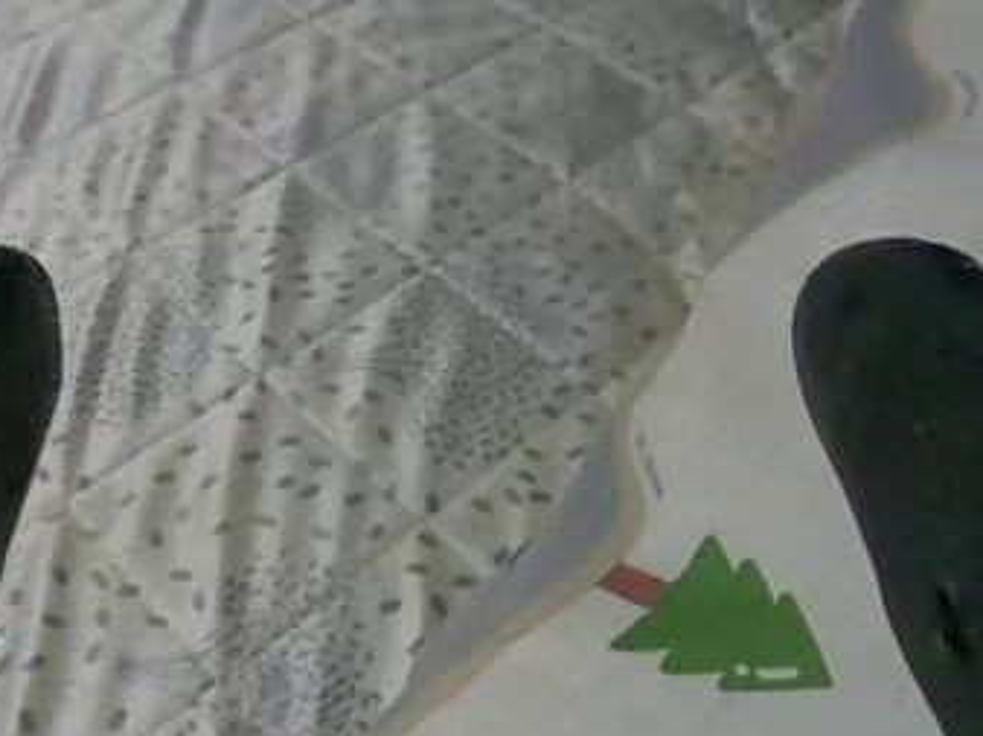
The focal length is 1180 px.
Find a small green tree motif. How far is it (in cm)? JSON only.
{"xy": [722, 618], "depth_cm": 28.7}
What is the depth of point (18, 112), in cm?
63.5
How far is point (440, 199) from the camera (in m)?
0.581
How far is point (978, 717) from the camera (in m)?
0.075
